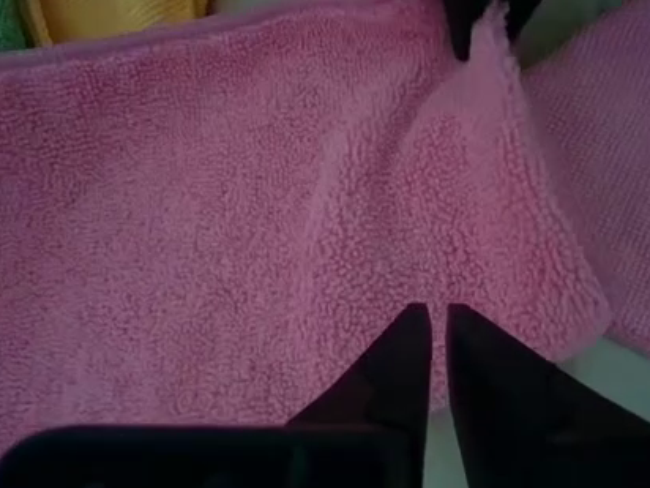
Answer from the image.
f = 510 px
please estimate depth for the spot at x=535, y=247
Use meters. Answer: 0.125m.
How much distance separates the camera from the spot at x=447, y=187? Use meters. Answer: 0.140m.
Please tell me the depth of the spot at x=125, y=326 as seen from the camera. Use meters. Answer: 0.167m.
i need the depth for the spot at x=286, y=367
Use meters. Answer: 0.149m.
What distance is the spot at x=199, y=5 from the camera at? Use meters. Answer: 0.193m.
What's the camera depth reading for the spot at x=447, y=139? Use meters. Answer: 0.143m.
